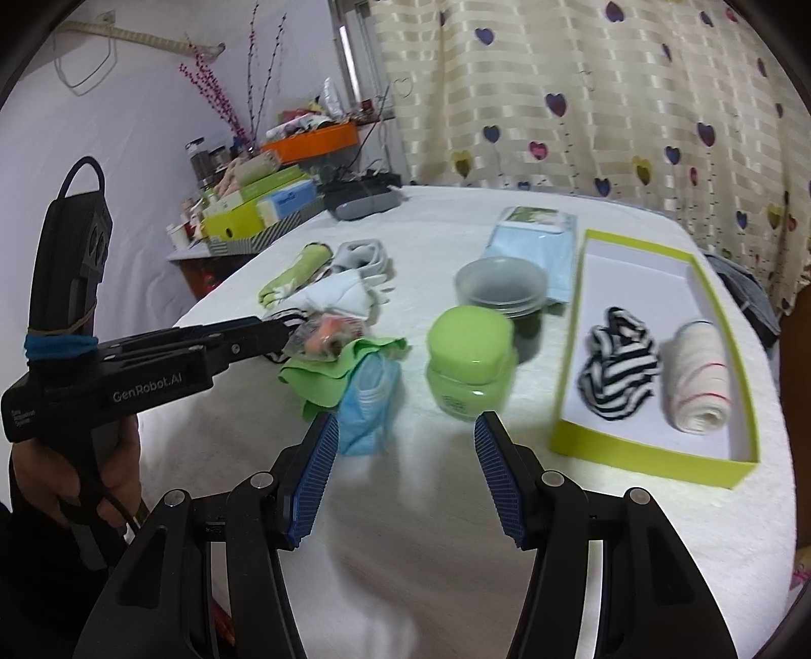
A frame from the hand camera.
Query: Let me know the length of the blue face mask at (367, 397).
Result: I'd guess 69 millimetres.
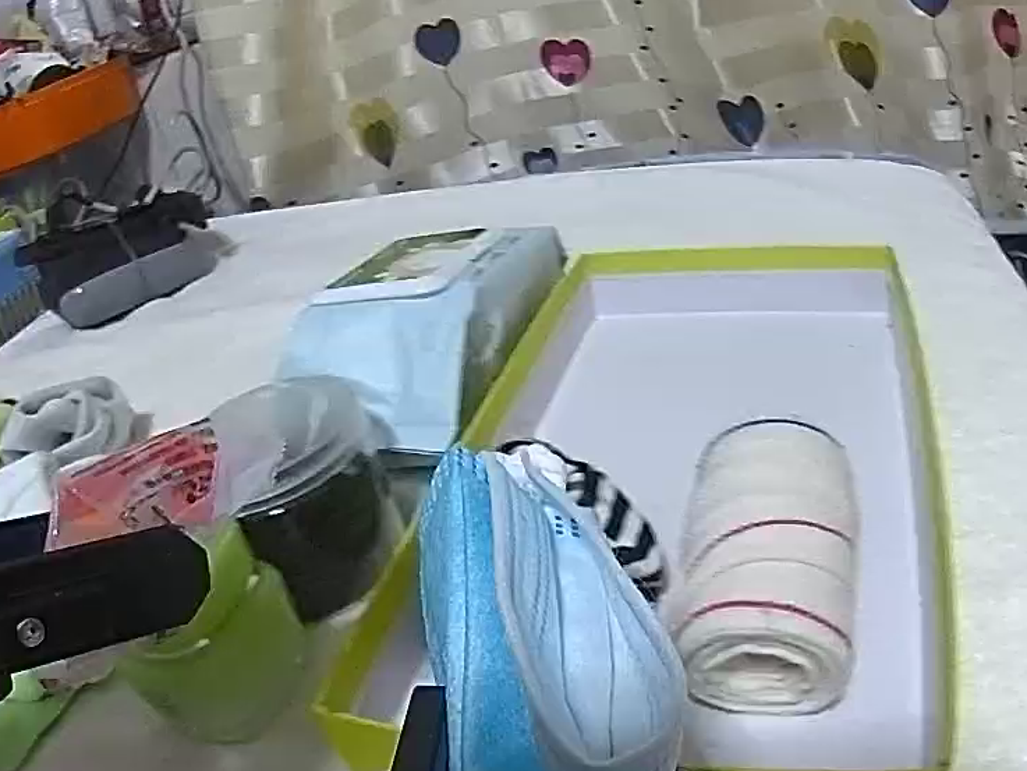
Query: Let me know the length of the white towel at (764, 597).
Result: I'd guess 76 millimetres.
